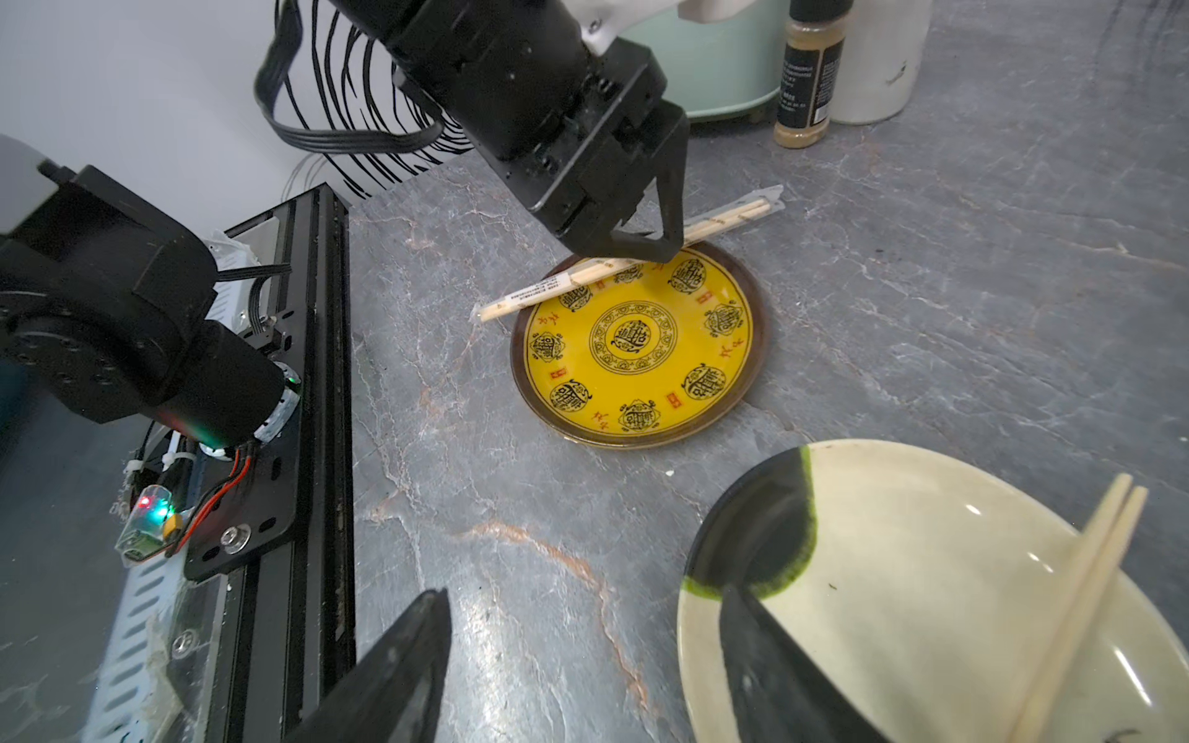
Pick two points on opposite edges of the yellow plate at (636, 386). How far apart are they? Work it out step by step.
True span ≈ 14.3 cm
Edges: (529, 406), (763, 305)
Span in the image = √((763 − 529)² + (406 − 305)²) = 255 px
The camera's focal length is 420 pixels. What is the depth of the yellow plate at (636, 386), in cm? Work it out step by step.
Depth = focal length × true span / span in the image = 420 × 14.3 / 255 = 23.6 cm
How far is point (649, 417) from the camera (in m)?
0.23
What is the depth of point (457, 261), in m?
0.35
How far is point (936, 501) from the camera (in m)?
0.17
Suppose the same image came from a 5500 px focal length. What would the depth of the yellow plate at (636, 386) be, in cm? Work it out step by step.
Depth = focal length × true span / span in the image = 5500 × 14.3 / 255 = 308.4 cm
